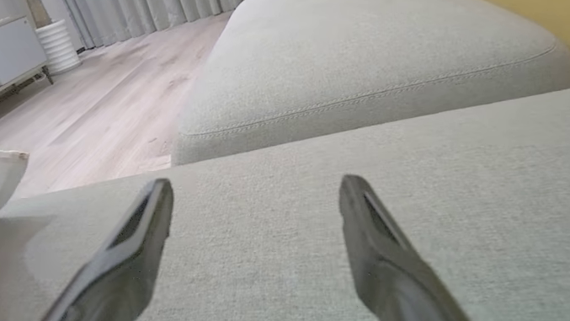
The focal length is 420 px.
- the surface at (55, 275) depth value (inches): 10.9
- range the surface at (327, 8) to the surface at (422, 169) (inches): 26.7
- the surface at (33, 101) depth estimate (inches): 99.0
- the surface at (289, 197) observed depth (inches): 11.6
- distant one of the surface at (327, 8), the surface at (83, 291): surface at (327, 8)
